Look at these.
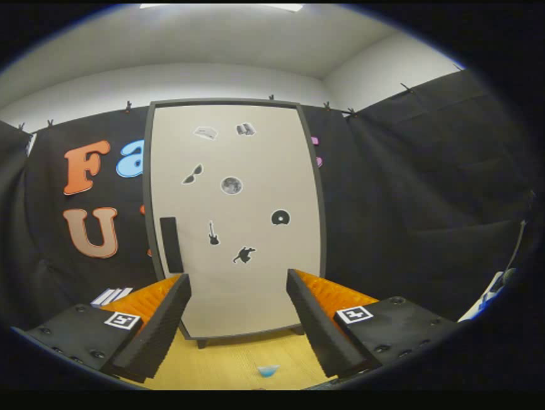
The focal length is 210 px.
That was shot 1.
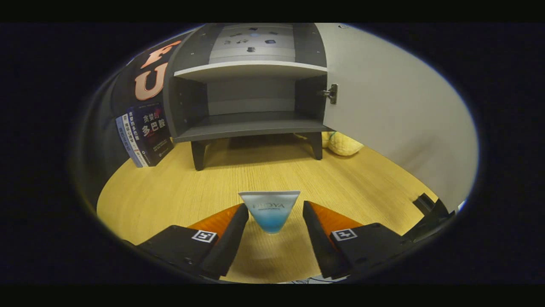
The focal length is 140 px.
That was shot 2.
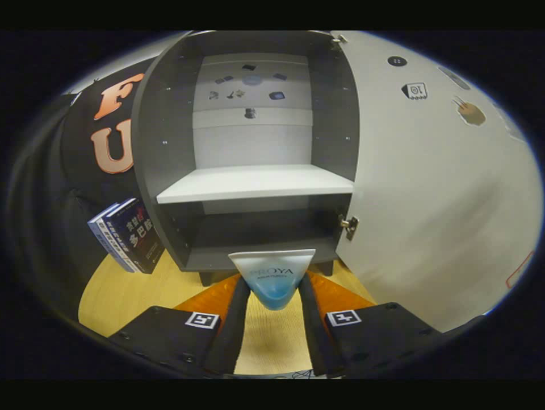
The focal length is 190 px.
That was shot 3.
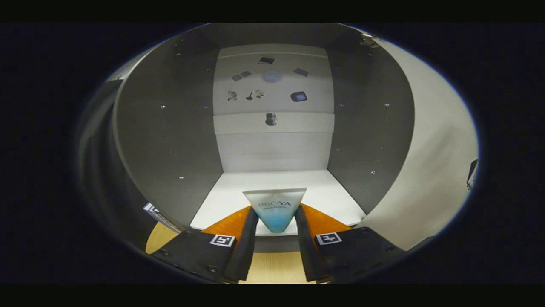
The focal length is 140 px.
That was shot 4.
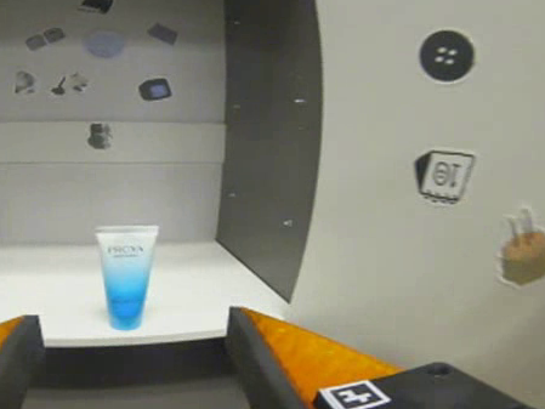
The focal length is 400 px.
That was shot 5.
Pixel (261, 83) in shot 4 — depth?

13.9 inches.

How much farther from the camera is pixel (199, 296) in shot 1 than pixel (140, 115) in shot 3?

7.9 inches.

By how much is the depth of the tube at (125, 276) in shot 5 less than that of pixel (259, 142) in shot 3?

8.5 inches.

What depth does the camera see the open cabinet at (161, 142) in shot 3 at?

11.4 inches.

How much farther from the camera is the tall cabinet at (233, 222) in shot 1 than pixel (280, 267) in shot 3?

11.6 inches.

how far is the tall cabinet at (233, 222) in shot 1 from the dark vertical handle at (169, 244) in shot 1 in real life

5.4 inches.

